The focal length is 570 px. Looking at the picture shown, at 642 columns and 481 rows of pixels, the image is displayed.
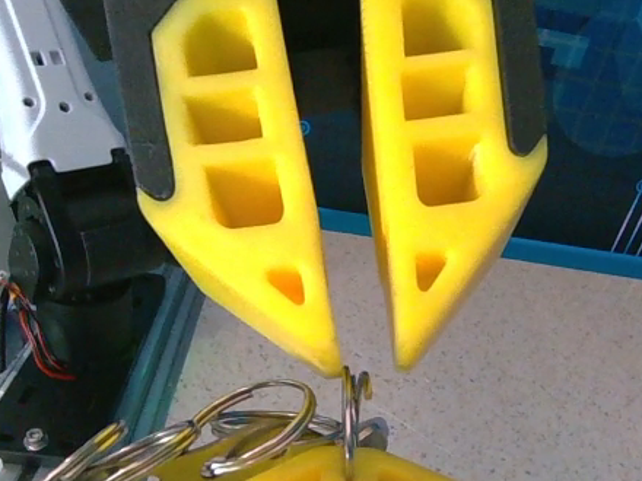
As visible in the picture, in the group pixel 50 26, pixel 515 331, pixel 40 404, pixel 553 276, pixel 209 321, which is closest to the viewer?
pixel 50 26

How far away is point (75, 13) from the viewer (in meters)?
0.119

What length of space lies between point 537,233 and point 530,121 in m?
0.687

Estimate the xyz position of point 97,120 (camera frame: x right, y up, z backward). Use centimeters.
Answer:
(-13.4, 7.2, -35.1)

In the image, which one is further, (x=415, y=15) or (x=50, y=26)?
(x=50, y=26)

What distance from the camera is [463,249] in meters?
0.085

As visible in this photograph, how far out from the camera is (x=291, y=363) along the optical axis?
45.1 centimetres

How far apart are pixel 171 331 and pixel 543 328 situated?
0.351m

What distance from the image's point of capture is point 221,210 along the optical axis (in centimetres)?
9.2

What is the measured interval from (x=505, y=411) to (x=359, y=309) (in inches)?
6.20

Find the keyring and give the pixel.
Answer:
[350, 398]

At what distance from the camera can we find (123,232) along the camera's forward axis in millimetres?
343

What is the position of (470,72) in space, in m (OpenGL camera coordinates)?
(0.023, 0.026, -0.088)

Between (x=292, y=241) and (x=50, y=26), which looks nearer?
(x=292, y=241)

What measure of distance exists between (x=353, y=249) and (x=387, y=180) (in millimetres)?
538

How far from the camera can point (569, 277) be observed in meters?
0.646

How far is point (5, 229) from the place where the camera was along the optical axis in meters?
0.549

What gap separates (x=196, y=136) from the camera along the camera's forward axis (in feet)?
0.300
